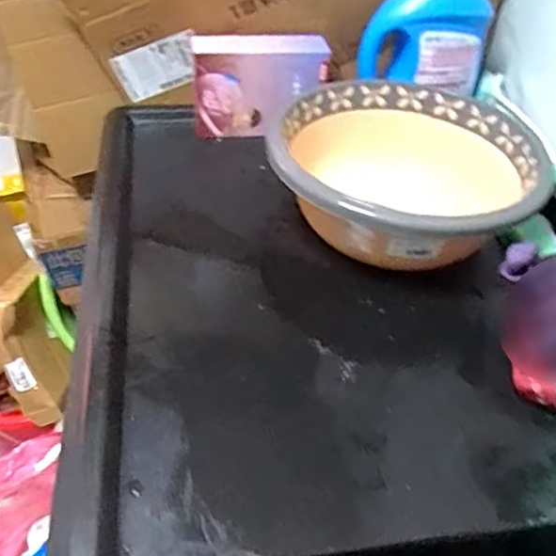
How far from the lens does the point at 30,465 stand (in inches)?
34.43

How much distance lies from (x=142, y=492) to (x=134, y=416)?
0.230 ft

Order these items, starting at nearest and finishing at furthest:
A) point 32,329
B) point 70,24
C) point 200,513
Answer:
point 200,513 → point 70,24 → point 32,329

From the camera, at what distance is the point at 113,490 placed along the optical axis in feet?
1.54

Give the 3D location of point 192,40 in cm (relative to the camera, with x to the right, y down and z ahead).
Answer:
(-11.7, -32.4, 82.4)

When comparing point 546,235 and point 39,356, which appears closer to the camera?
point 546,235

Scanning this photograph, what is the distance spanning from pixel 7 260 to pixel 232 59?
0.93 meters

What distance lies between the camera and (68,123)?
922 mm

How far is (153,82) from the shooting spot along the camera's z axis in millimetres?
889

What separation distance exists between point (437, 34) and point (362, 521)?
0.63m

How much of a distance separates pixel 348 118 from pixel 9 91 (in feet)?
1.62

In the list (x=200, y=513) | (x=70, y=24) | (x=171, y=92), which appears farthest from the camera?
(x=171, y=92)

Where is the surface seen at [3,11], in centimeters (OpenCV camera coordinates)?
(-35.9, -34.8, 79.1)

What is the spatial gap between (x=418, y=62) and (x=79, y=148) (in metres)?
0.53

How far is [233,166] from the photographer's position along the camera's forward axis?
2.758 ft

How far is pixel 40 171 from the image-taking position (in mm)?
1012

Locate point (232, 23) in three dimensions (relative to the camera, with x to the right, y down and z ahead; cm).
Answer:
(-6.3, -35.7, 84.4)

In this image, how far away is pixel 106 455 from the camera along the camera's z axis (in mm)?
485

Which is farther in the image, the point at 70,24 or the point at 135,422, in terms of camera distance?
the point at 70,24

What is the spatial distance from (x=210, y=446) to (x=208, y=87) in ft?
1.69

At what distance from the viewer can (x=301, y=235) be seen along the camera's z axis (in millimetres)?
733

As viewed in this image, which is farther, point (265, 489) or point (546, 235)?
point (546, 235)

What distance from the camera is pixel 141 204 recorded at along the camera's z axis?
871mm
